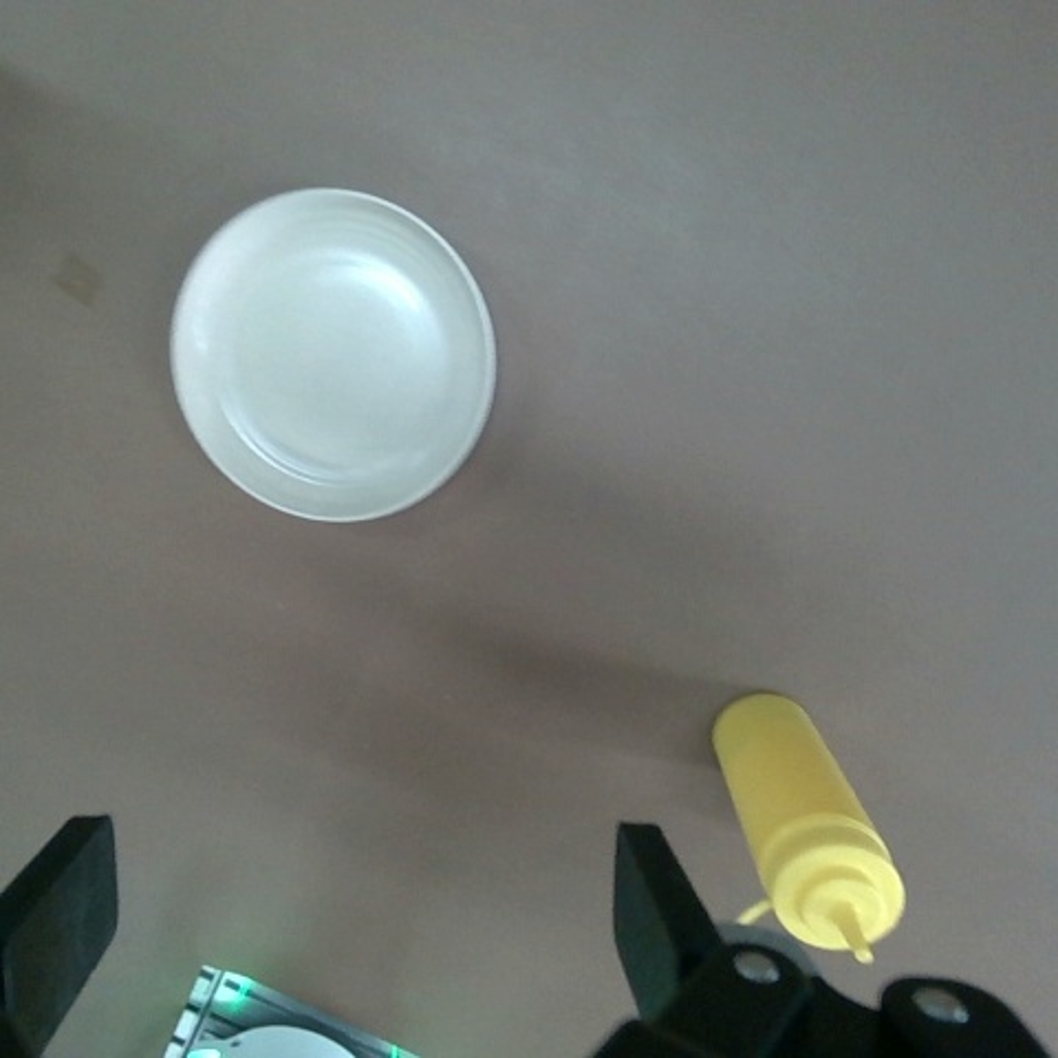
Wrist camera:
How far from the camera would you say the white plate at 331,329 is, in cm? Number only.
52.9
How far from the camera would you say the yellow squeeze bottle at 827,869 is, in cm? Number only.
40.9
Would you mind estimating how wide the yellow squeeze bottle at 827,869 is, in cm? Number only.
6.5
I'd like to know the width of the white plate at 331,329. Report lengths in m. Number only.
0.200
